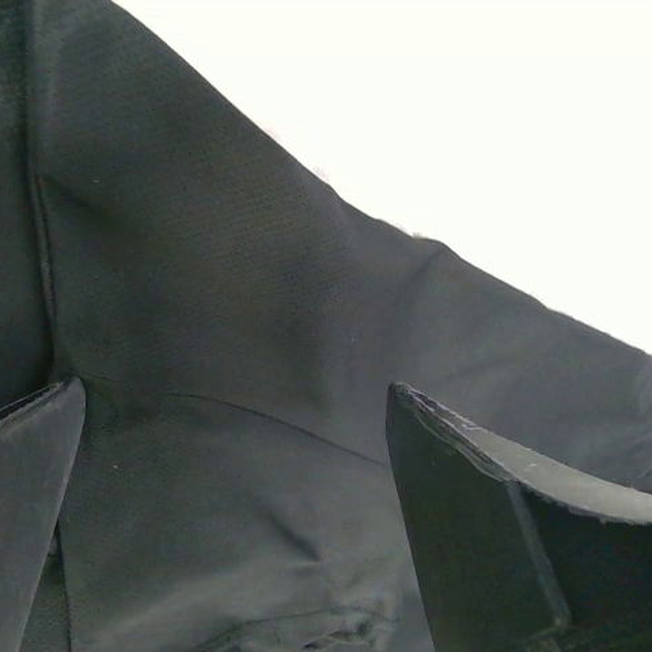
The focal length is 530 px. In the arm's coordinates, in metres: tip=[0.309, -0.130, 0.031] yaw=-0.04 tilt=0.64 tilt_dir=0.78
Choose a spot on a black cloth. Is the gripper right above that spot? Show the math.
Black cloth: pixel (122, 238)
Spot straight below the gripper: (203, 360)
Offset right in the picture ≈ -0.021 m
Offset up in the picture ≈ 0.041 m
Picture right, in the arm's axes = (cos(yaw), sin(yaw)) = (cos(-0.04), sin(-0.04)) = (0.999, -0.040)
Picture up, in the arm's axes = (-sin(yaw), cos(yaw)) = (0.040, 0.999)
Move = offset right * picture right + offset up * picture up = -0.021 * (0.999, -0.040) + 0.041 * (0.040, 0.999) = (-0.019, 0.042) m
New position = tip + move = (0.309, -0.130) + (-0.019, 0.042) = (0.290, -0.088) m
Distance to move = sqrt((-0.019)^2 + 0.042^2) = 0.046 m
Lined up (within 0.02 m)? 0.046 >= 0.02, so no
